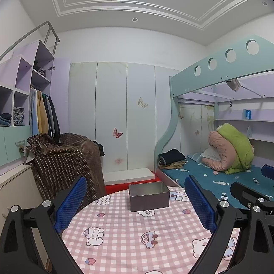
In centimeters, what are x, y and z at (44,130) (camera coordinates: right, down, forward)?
(-87.6, -7.1, 101.8)

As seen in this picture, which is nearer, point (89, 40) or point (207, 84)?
point (207, 84)

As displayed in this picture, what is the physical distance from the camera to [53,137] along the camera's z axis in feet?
4.008

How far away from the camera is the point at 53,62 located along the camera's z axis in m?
1.248

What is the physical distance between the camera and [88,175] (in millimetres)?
845

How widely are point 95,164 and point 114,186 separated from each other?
15.69 inches

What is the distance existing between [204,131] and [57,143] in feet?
7.085

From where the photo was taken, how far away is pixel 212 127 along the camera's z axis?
2026 mm

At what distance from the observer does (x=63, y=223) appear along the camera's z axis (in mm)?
64

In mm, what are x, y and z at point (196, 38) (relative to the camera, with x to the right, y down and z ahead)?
(1130, -1892, 1753)

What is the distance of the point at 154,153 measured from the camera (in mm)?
1806

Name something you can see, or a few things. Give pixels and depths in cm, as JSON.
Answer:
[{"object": "tin", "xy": [148, 196], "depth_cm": 41.3}]

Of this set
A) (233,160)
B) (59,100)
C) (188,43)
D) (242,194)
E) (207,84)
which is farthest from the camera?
(188,43)

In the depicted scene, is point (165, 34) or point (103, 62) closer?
point (103, 62)

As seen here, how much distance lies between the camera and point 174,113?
5.913ft

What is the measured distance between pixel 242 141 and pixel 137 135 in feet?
4.567

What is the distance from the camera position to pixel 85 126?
155.8 cm

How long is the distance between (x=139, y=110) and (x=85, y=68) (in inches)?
37.08
